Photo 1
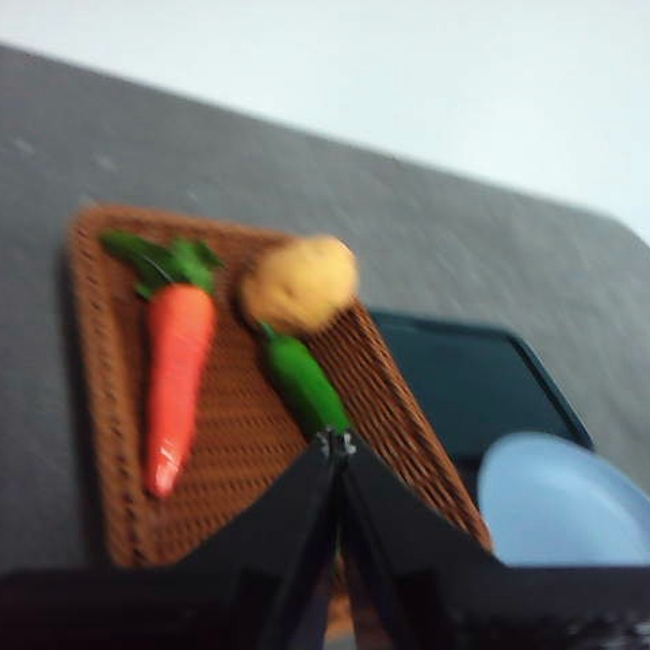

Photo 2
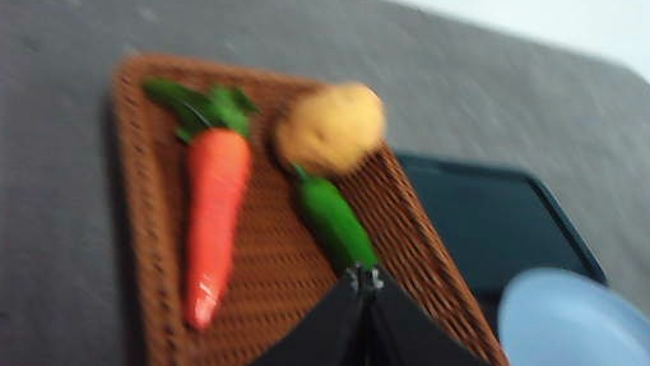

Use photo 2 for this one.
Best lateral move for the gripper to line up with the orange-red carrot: left.
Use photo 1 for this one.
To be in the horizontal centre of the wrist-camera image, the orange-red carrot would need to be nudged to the right.
